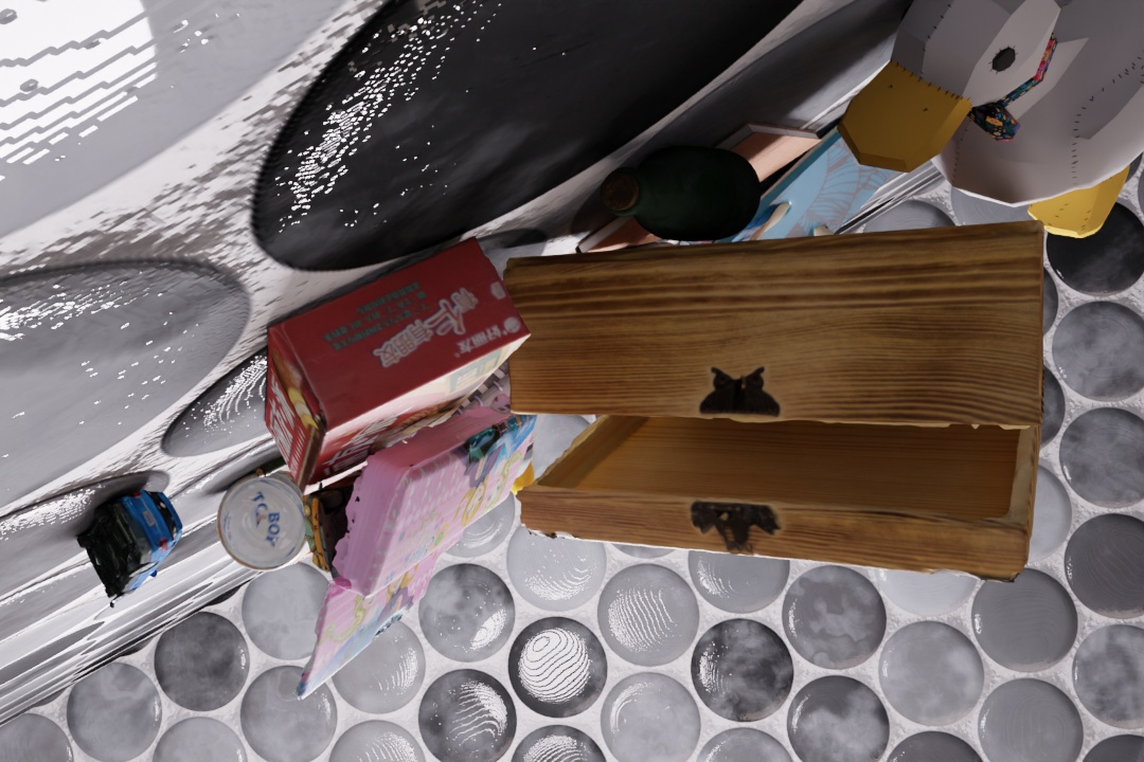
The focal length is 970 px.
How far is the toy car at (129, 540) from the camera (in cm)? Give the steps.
Edges: (91, 564), (176, 511)
Actual size ≈ 6.8 cm
Size in pixels = √((176 − 91)² + (564 − 511)²) = 100 px
Depth = focal length × actual size ÷ size in pixels = 970 × 6.8 ÷ 100 = 66.0 cm
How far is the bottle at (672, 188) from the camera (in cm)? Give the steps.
Edges: (600, 191), (763, 191)
Actual size ≈ 8.9 cm
Size in pixels = 763 − 600 = 163 px
Depth = focal length × actual size ÷ size in pixels = 970 × 8.9 ÷ 163 = 53.0 cm
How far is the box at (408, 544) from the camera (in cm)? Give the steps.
Edges: (535, 415), (298, 689)
Actual size ≈ 23.4 cm
Size in pixels = √((535 − 298)² + (689 − 415)²) = 362 px
Depth = focal length × actual size ÷ size in pixels = 970 × 23.4 ÷ 362 = 62.7 cm
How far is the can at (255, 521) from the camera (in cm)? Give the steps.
Edges: (261, 474), (261, 570)
Actual size ≈ 8.4 cm
Size in pixels = 570 − 474 = 96 px
Depth = focal length × actual size ÷ size in pixels = 970 × 8.4 ÷ 96 = 84.9 cm
